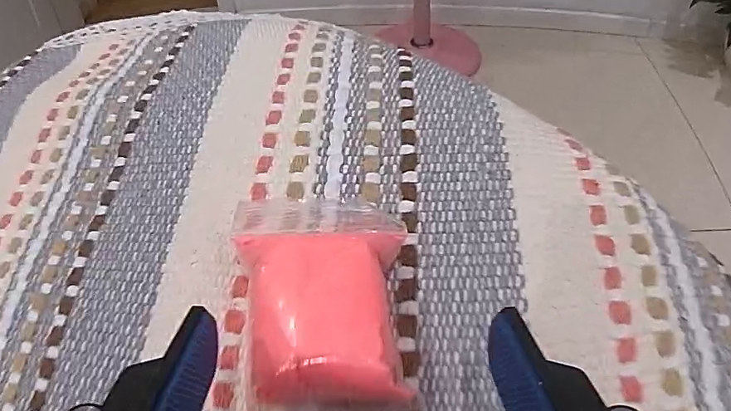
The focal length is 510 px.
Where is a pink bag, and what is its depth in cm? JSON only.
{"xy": [322, 320], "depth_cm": 12.8}
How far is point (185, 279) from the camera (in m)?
0.17
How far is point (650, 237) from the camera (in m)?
0.16
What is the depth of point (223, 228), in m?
0.18
